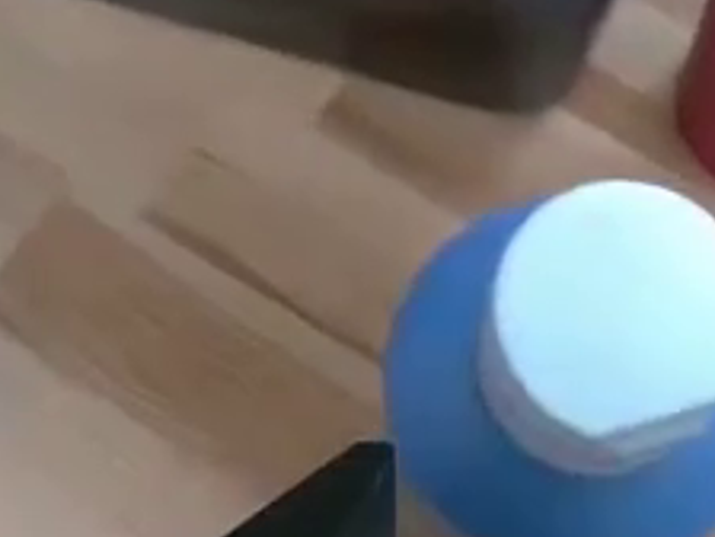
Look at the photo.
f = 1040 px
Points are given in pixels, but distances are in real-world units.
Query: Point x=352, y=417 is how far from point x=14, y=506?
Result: It's about 8.4 cm.
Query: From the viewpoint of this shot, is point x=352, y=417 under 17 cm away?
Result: no
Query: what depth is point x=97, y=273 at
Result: Somewhere near 28.0 cm.
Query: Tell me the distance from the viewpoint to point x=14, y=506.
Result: Somewhere near 26.1 cm.
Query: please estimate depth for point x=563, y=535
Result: Maybe 11.9 cm.
